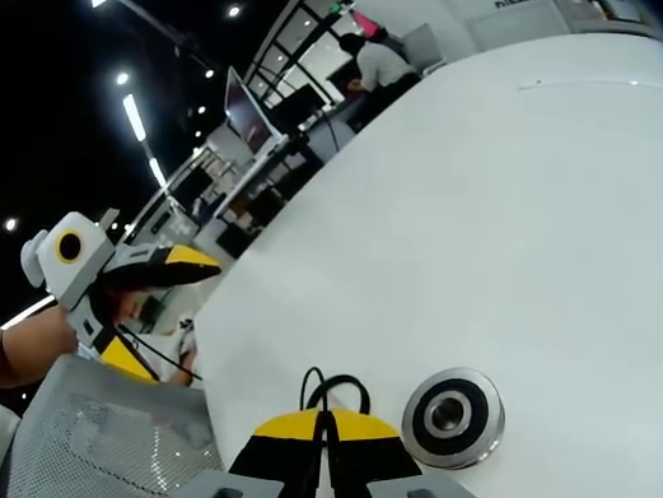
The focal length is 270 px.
[request] What margin of depth does pixel (275,149) have over pixel (233,409) (millimetres)? Roughly is fine. Use a full sentence.
[reply] From the camera, pixel (275,149) is more distant than pixel (233,409) by 391 mm.
[request] Which of pixel (370,50) and pixel (386,190) is the camera farther from? Use a full sentence.
[reply] From the camera's viewpoint, the farther of pixel (370,50) and pixel (386,190) is pixel (370,50).
[request] Find the distance between pixel (331,415) and the camera. Report lengths in millimetres. Roughly is fine. Use a full sentence.
[reply] Seen from the camera, pixel (331,415) lies at a depth of 89 mm.
[request] What depth would a depth sensor at the camera report for pixel (331,74) (millimetres)? Roughly is fine. Use a full sentence.
[reply] The camera depth at pixel (331,74) is 2902 mm.
[request] Work out how far pixel (456,89) is from the camera's viewpoint. Report lengths in millimetres. Roughly is fine. Use a full sentence.
[reply] From the lens, pixel (456,89) is about 453 mm away.
[request] Let me check the distance from pixel (386,190) to pixel (331,415). Report lengths in millimetres. Roughly is fine. Use a full sentence.
[reply] As the crow flies, pixel (386,190) to pixel (331,415) is 264 mm.
